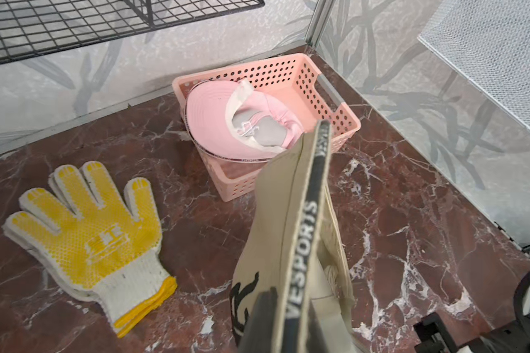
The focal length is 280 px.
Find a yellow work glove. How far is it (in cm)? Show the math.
Position in the image: (94, 239)
Edges: (49, 180), (168, 296)
Span in pixels = √((168 − 49)² + (296 − 180)²) = 166 px
Real span ≈ 23.4 cm
Depth = focal length × real span / span in pixels = 280 × 23.4 / 166 = 39.5 cm
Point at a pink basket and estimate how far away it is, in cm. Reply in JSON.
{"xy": [285, 77], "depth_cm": 63.4}
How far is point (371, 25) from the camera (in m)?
0.704
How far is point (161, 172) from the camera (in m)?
0.466
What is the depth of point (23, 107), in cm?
42.7
